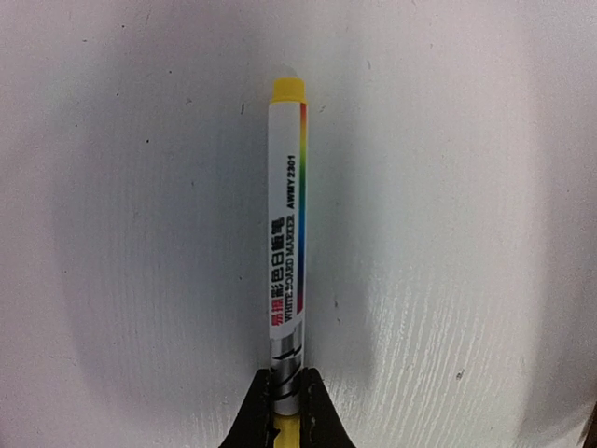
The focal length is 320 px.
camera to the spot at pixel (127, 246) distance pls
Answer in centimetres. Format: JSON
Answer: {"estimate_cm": 9.0}
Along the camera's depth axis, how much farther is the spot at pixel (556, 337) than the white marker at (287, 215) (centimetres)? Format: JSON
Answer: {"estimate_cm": 2.9}
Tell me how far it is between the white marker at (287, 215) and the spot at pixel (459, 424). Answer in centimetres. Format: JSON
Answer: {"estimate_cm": 12.1}
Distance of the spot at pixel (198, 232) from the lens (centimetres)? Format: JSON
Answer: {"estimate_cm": 9.2}
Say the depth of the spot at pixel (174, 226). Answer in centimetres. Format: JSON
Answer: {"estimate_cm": 9.1}
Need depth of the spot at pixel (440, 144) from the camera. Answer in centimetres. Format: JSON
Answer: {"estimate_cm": 9.5}
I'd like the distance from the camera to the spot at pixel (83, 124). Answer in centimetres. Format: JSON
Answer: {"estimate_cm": 8.6}
